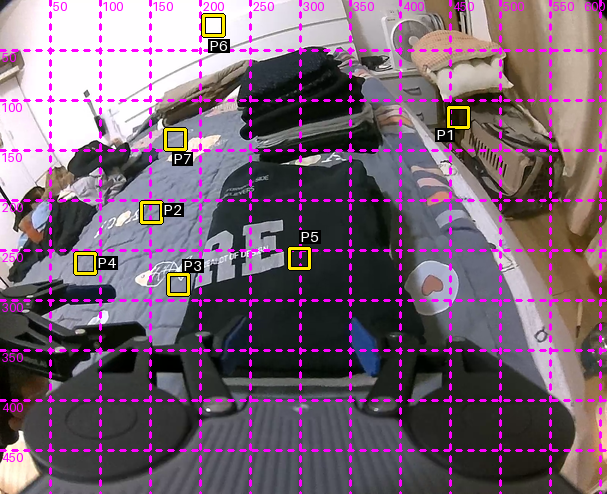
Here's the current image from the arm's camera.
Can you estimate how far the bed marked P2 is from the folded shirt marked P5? around 0.559 meters
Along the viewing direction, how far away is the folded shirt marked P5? around 0.289 meters
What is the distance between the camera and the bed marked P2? around 0.672 meters
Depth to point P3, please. around 0.435 meters
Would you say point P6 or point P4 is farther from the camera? point P6
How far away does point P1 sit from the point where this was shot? around 1.047 meters
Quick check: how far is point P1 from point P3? around 1.316 meters
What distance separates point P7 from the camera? around 1.136 meters
